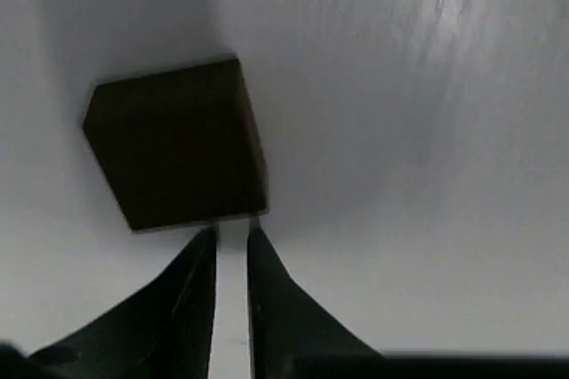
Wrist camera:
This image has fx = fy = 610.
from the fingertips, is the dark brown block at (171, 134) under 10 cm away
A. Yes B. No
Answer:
A
